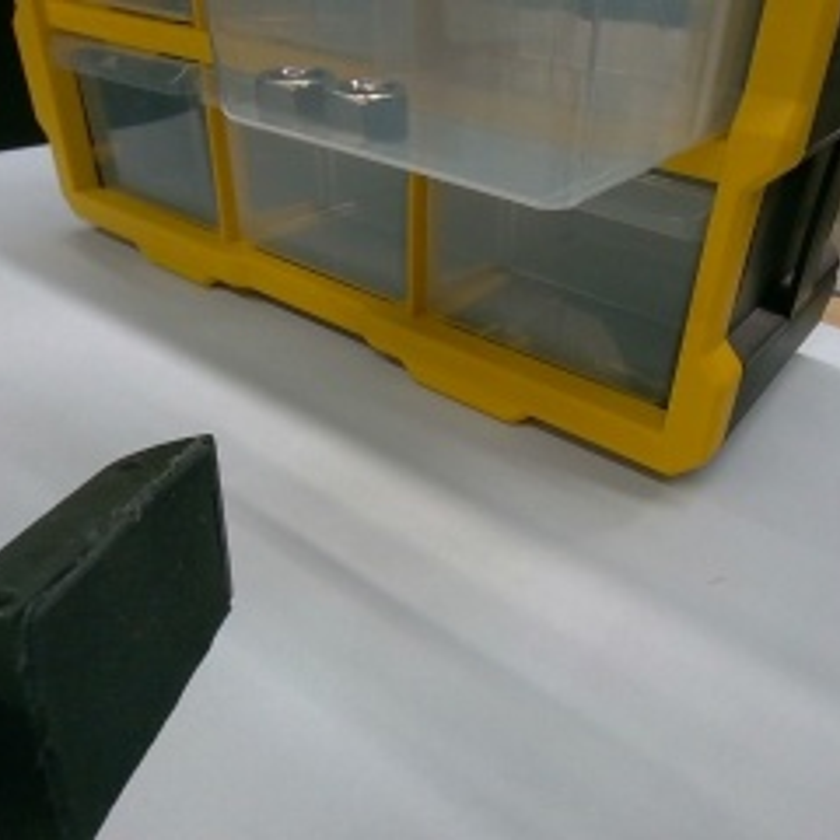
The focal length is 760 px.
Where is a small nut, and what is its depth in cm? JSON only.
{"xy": [365, 99], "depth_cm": 17.9}
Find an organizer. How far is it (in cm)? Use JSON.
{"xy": [526, 183], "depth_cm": 16.1}
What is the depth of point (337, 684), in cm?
19.4
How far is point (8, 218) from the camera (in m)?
0.45
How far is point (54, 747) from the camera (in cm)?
6.1
